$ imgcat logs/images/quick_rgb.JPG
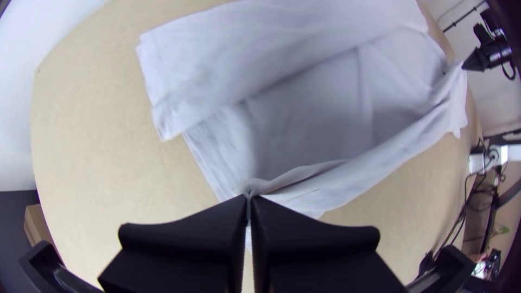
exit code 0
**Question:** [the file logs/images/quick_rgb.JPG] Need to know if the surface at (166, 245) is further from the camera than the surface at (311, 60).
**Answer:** no

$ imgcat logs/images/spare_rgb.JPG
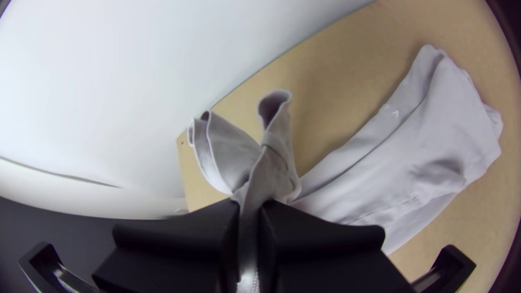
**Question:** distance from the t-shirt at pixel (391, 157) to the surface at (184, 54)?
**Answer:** 37.0 cm

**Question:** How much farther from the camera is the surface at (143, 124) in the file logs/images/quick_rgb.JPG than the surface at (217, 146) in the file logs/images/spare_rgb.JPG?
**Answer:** 7.1 cm

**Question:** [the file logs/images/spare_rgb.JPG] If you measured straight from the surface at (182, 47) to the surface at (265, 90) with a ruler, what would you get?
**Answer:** 17.6 cm

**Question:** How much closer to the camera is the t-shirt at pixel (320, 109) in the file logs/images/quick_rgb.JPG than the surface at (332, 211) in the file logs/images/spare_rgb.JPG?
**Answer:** 4.1 cm

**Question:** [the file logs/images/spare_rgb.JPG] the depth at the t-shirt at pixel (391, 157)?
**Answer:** 20.5 cm

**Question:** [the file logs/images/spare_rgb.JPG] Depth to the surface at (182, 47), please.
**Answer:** 27.6 cm

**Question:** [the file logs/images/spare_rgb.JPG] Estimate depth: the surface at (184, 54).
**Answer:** 29.0 cm

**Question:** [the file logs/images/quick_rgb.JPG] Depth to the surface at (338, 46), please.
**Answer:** 20.5 cm

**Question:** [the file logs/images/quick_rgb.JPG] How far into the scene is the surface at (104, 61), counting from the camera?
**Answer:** 18.9 cm

